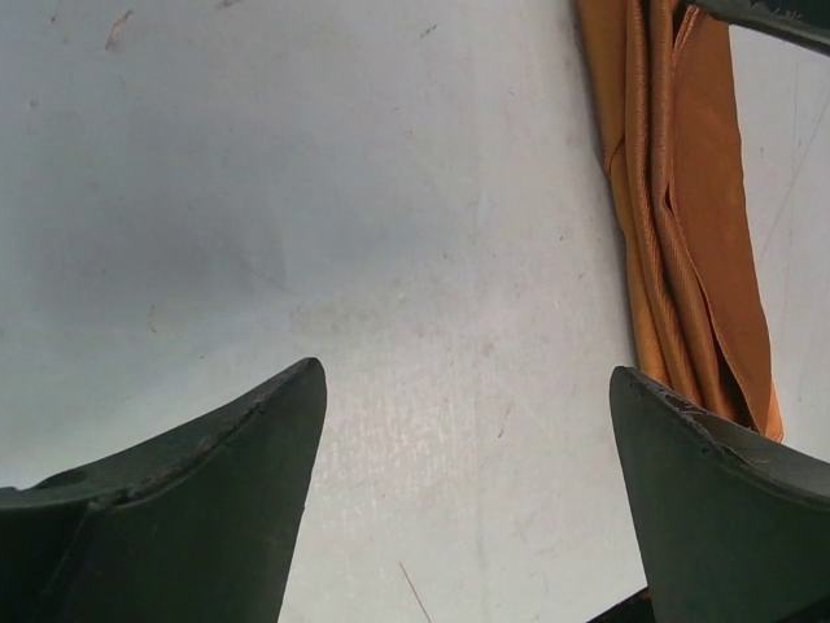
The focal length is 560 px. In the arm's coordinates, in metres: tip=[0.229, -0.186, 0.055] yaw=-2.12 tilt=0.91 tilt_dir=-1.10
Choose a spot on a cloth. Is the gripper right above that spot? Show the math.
Cloth: pixel (656, 48)
Spot straight below the gripper: (385, 349)
Error right in the image ≈ 0.102 m
Error up in the image ≈ 0.108 m
Image right, in the arm's axes = (cos(yaw), sin(yaw)) = (cos(-2.12), sin(-2.12)) = (-0.522, -0.853)
Image up, in the arm's axes = (-sin(yaw), cos(yaw)) = (0.853, -0.522)
Move = error right × image right + error up × image up = 0.102 × (-0.522, -0.853) + 0.108 × (0.853, -0.522) = (0.039, -0.143) m
Goal = tip + move = (0.229, -0.186) + (0.039, -0.143) = (0.268, -0.329) m
Length of the move = √(0.039² + (-0.143)²) = 0.148 m
Lined up (within 0.02 m)? 0.148 ≥ 0.02, so no
